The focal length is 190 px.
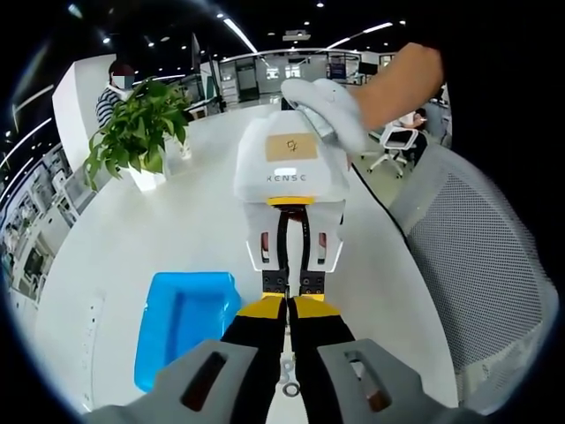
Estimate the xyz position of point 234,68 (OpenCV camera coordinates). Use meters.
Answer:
(-1.555, -4.325, 4.209)

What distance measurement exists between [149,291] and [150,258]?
0.457ft

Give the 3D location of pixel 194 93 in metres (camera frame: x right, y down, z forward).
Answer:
(-2.533, -3.305, 3.930)

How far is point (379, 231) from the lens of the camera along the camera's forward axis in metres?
0.287

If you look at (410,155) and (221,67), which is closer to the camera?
(410,155)

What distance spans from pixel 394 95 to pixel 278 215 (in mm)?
185

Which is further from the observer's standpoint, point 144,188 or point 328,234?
point 144,188

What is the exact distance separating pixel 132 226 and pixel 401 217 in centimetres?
61.5

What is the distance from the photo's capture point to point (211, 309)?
21.2 centimetres

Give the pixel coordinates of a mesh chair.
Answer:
(481, 264)

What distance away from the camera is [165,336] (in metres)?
0.168

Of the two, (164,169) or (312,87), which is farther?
(164,169)

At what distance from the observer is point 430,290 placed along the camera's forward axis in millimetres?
217

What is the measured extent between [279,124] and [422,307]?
10.61 inches

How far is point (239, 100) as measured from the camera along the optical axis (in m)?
4.926

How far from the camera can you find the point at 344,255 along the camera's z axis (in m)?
0.263

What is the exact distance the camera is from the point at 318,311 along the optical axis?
8.5cm

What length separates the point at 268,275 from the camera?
0.519ft
